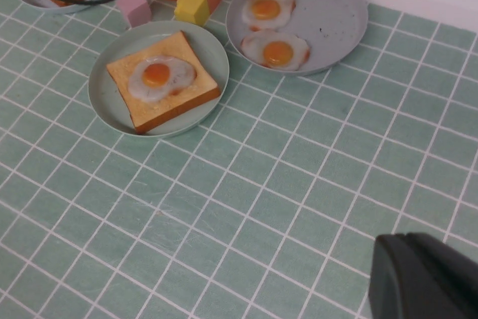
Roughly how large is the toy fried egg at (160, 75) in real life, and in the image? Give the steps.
Physical span ~ 8.7 cm
Edges: (128, 90), (190, 63)
Apparent span = sqrt((190 - 128)**2 + (90 - 63)**2) = 68 px
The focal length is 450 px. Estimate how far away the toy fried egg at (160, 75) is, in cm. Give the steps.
Distance from the camera = focal length * physical span / apparent span = 450 * 8.7 / 68 = 57.6 cm
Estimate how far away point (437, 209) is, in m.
0.485
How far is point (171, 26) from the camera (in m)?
0.634
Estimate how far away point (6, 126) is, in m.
0.616
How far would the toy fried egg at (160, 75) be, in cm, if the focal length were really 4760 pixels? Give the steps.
Distance from the camera = focal length * physical span / apparent span = 4760 * 8.7 / 68 = 609.0 cm
